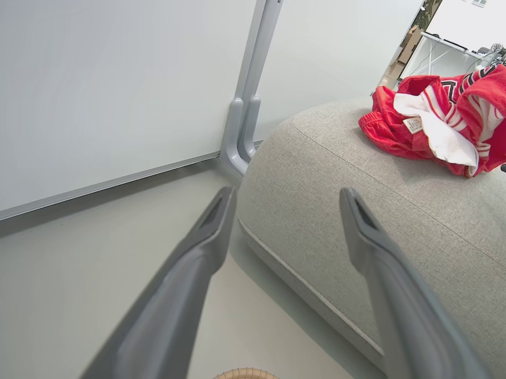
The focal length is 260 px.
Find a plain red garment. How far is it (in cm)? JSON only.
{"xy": [477, 101], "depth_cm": 32.7}
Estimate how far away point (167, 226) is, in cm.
55.7
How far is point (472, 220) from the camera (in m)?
0.315
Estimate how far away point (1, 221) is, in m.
0.439
